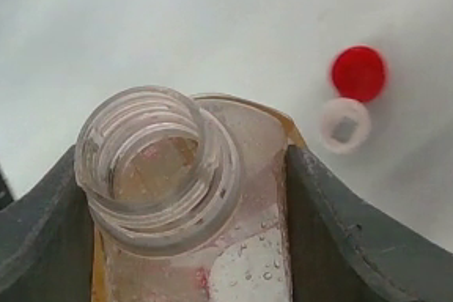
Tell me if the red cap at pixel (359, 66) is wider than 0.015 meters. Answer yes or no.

yes

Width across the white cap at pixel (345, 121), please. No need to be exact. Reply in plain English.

Approximately 0.03 meters.

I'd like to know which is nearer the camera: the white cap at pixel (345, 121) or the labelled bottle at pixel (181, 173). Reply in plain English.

The nearer one is the labelled bottle.

